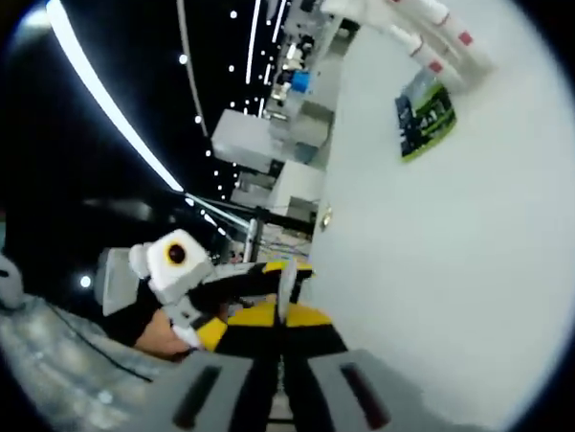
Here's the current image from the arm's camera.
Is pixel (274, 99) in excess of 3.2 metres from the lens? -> yes
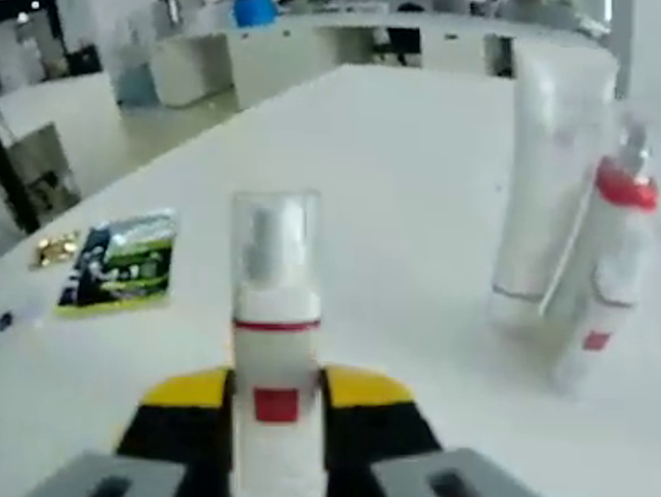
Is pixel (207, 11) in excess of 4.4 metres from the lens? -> no
